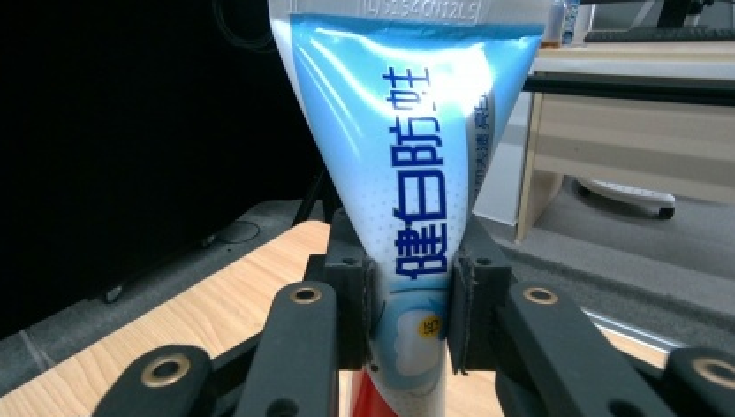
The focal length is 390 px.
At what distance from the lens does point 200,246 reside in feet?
5.983

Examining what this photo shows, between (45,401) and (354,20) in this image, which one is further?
(45,401)

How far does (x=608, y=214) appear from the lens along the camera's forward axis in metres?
1.699

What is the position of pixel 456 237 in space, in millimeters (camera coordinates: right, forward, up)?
(19, 81, -6)

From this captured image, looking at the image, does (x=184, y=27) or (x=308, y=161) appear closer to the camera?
(x=184, y=27)

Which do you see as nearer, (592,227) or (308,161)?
(592,227)

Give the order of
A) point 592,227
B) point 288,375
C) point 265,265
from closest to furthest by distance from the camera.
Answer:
point 288,375 < point 265,265 < point 592,227

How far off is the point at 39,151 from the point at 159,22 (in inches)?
21.06

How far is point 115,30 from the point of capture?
3.786 feet

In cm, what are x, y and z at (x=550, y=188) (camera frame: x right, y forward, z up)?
(83.8, 175.1, 9.3)

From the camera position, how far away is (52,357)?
1283mm

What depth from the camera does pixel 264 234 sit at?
188.3cm

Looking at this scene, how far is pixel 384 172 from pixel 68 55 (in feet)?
4.551

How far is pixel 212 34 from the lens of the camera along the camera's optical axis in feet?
4.538

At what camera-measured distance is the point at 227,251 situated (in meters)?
1.774

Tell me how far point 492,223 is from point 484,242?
5.385 ft

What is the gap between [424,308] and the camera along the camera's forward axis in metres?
0.084

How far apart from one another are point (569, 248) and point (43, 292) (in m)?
1.890

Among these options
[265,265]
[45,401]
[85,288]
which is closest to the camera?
[45,401]

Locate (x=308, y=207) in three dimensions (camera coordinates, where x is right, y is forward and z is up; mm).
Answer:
(-263, 1715, 4)

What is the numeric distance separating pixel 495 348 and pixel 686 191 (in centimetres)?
145.7

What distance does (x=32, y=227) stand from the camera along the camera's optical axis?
117.1cm

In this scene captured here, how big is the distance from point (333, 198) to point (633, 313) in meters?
1.149
